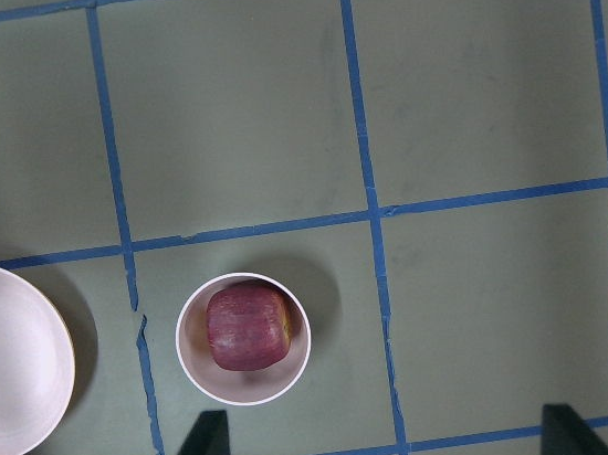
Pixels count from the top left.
Operator: What does the apple at [249, 331] measure across? Tell me briefly.
Robot: Close to 7.3 centimeters.
